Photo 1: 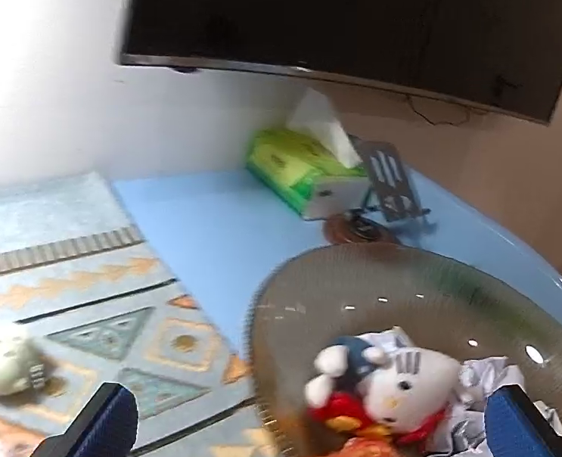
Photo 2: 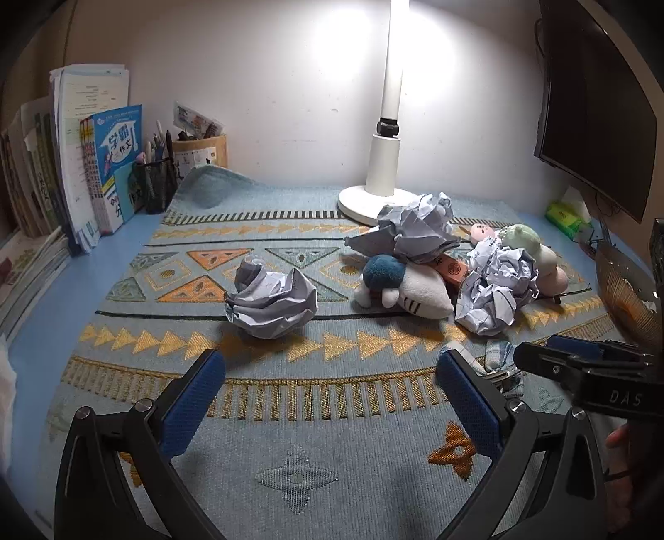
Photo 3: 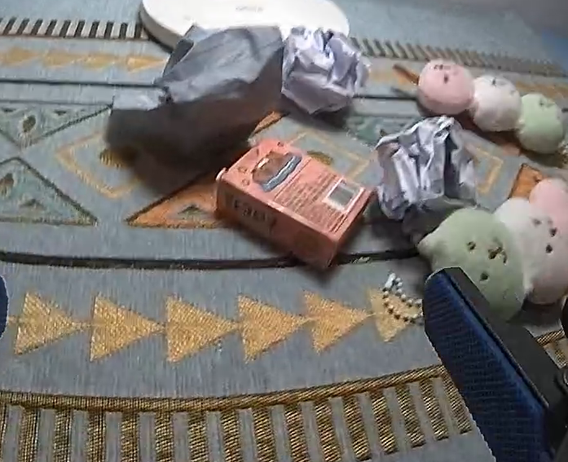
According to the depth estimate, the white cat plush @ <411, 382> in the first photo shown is 25.1 centimeters from the camera.
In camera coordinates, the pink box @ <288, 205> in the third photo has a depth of 20.3 centimeters.
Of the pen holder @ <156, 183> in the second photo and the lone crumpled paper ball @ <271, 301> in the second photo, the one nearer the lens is the lone crumpled paper ball.
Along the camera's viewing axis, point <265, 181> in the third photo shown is 20.9 centimeters out.
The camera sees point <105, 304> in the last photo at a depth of 17.5 centimeters.
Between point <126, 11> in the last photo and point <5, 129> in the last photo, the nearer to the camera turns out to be point <5, 129> in the last photo.
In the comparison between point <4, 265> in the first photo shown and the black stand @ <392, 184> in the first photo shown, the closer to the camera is point <4, 265> in the first photo shown.
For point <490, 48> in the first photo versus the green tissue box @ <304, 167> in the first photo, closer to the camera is the green tissue box @ <304, 167> in the first photo.
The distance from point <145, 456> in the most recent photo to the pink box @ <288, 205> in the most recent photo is 11.1 centimeters.
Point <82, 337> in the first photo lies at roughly 30.1 centimeters from the camera.
